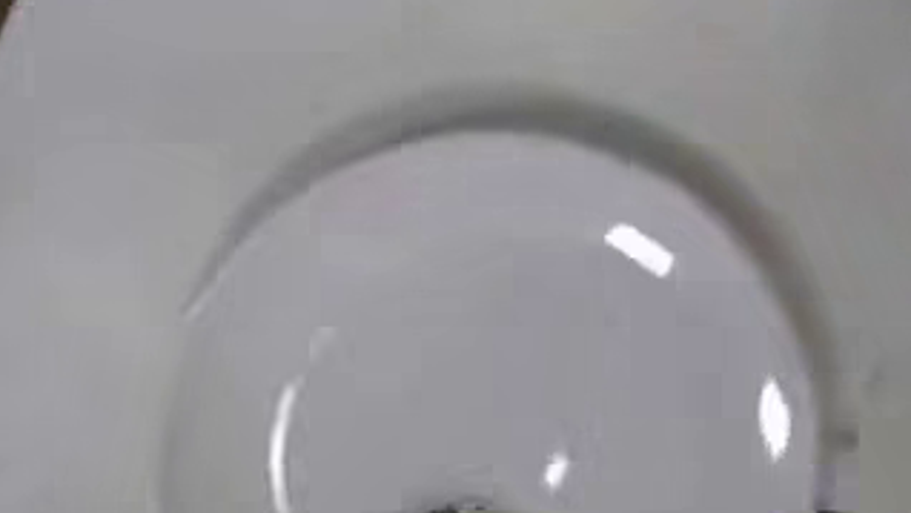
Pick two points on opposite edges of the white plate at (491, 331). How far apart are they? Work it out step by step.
True span ≈ 29.0 cm
Edges: (173, 421), (799, 353)
Span in pixels = √((799 − 173)² + (421 − 353)²) = 630 px
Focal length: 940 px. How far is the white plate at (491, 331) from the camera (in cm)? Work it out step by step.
Depth = focal length × true span / span in pixels = 940 × 29.0 / 630 = 43.3 cm
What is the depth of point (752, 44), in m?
0.46
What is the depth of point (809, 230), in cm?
47.3
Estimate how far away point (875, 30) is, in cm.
46.4
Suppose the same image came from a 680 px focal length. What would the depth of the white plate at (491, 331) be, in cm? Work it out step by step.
Depth = focal length × true span / span in pixels = 680 × 29.0 / 630 = 31.3 cm
